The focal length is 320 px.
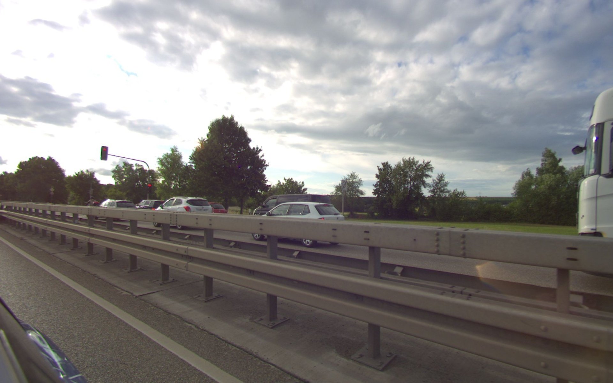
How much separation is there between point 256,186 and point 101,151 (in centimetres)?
1572

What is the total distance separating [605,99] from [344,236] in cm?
718

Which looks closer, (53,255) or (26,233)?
(53,255)

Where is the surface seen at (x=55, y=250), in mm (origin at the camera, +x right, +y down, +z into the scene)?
(-6912, 1634, 8931)

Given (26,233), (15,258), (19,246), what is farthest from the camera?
(26,233)

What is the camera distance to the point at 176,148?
42140mm

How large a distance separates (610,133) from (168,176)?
129 feet

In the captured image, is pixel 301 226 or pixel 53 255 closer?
pixel 53 255

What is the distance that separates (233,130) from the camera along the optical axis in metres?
38.7

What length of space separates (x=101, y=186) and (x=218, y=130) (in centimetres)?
3516

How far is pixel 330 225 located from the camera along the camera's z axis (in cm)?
1026

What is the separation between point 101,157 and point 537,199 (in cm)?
7053

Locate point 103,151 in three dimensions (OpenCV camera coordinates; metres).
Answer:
(-19.51, -3.74, 31.35)

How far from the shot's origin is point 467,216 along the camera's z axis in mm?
69987

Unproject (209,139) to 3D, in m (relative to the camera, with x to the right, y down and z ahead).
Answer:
(-10.63, -5.70, 36.73)

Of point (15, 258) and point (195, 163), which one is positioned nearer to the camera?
point (15, 258)

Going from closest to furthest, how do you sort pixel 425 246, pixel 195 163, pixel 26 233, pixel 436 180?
pixel 425 246
pixel 26 233
pixel 195 163
pixel 436 180

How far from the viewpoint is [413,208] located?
71.0m

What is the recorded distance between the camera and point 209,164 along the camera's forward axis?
3568 cm

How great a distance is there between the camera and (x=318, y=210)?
10443 mm

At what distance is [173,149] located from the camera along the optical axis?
4190 centimetres

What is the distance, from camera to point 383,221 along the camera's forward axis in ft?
9.66

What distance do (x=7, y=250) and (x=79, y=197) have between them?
62088 mm
